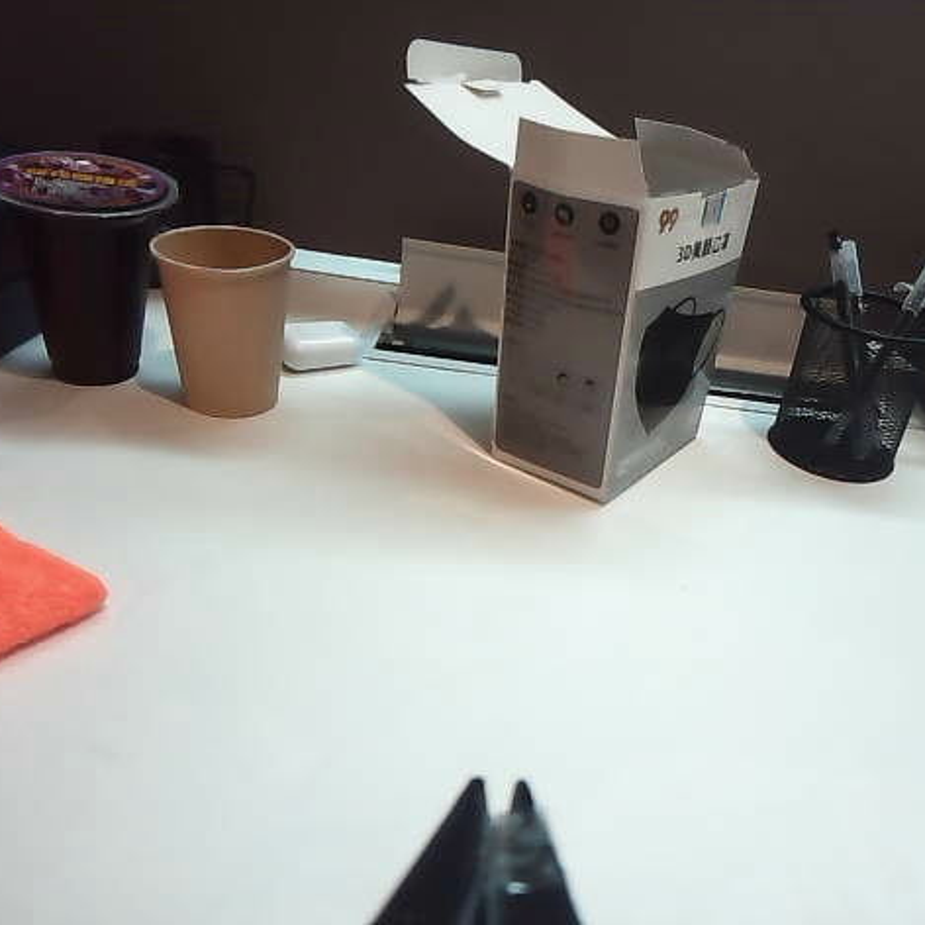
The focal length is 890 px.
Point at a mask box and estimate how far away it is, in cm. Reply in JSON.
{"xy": [618, 308], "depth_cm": 44.2}
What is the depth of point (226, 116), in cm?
69.0
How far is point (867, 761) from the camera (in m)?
0.355
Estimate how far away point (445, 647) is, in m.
0.377
